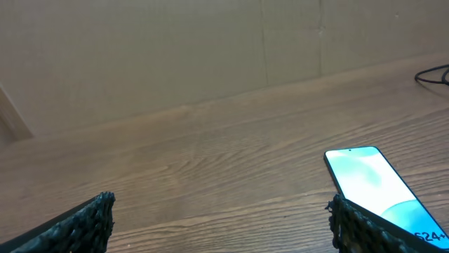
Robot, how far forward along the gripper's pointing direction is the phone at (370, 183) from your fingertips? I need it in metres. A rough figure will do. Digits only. 0.15
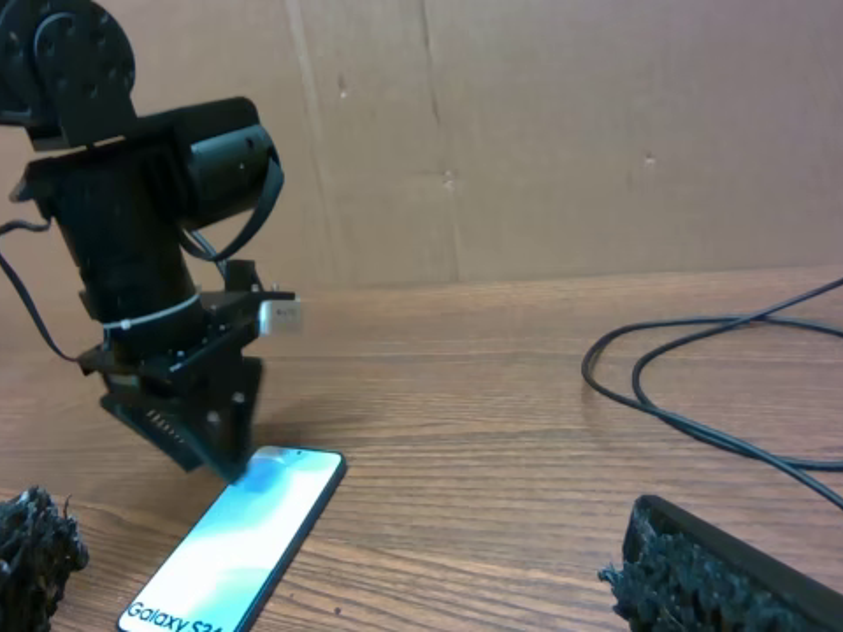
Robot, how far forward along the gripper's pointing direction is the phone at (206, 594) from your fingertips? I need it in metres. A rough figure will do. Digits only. 0.16
